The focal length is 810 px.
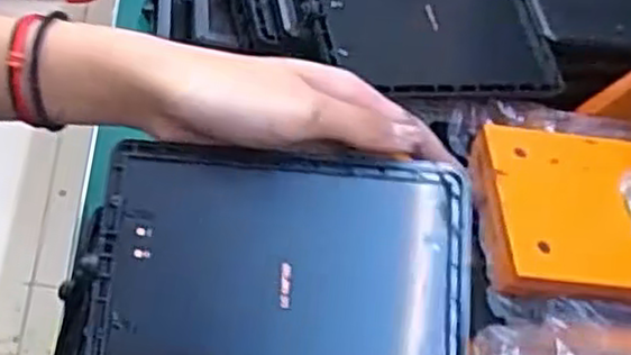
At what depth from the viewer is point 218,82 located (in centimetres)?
34.3

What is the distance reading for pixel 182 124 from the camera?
0.353 m

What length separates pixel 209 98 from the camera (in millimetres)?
338

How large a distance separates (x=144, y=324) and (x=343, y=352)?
0.292 feet

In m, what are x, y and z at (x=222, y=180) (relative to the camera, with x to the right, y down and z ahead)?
(-0.043, 0.001, 0.373)

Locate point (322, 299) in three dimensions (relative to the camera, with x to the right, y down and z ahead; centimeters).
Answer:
(0.2, 5.4, 36.8)

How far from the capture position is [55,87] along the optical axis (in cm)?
34.9

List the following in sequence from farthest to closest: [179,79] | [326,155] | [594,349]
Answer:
[594,349] > [326,155] > [179,79]

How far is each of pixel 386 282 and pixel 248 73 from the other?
0.111 meters

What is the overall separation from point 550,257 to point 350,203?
143 mm

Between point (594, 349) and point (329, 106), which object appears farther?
point (594, 349)

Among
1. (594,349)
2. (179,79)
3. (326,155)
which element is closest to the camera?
(179,79)

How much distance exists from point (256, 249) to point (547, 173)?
0.691 ft

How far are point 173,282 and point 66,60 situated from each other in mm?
112

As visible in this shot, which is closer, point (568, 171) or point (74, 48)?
point (74, 48)

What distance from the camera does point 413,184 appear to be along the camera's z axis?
377 mm

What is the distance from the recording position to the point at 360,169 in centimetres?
37.7

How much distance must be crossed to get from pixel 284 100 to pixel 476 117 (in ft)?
0.746

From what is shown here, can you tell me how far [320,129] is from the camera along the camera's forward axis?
1.143ft

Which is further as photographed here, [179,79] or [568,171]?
[568,171]

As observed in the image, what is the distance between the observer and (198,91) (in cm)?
33.9

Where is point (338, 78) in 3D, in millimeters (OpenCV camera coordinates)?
(10, -44, 362)

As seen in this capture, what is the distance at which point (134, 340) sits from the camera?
14.10 inches
